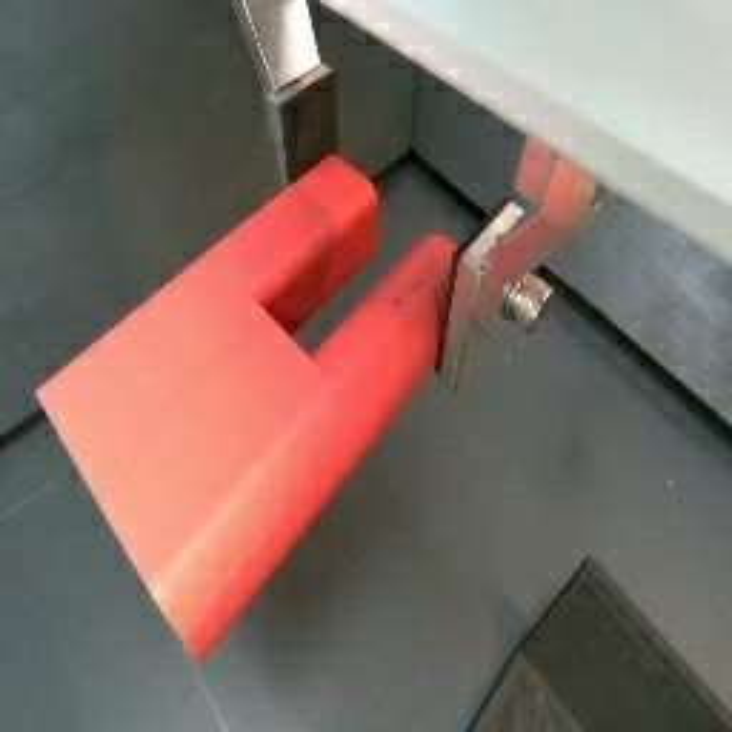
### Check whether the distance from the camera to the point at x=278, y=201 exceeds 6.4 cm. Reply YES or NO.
YES

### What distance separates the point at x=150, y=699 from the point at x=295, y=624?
5.9 cm

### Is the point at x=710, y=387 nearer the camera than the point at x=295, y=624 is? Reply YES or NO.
NO

